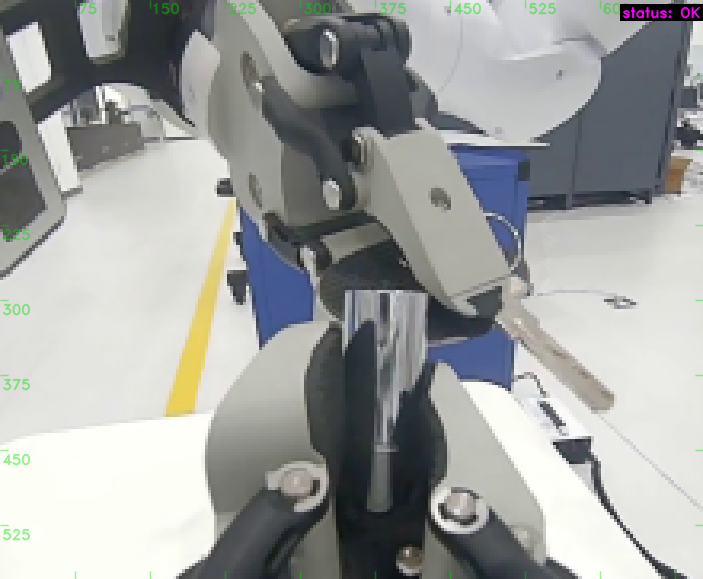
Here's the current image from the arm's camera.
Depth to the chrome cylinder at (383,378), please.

The chrome cylinder at (383,378) sits 11.6 cm from the camera.

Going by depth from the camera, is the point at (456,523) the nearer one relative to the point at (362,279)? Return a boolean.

True

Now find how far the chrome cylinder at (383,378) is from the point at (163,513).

In the real scene, the point at (163,513) and the chrome cylinder at (383,378) are separated by 42.8 cm, point to point.

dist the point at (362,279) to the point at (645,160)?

The point at (362,279) and the point at (645,160) are 523.3 cm apart.

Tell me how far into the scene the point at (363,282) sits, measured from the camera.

The camera is separated from the point at (363,282) by 14.6 cm.

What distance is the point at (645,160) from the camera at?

The point at (645,160) is at a depth of 457.8 cm.

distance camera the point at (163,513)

As far as I can tell, the point at (163,513) is 45.8 cm from the camera.

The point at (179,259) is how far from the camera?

Seen from the camera, the point at (179,259) lies at a depth of 371.6 cm.

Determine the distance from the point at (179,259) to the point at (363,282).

Taking depth into account, the point at (179,259) and the point at (363,282) are 376.2 cm apart.

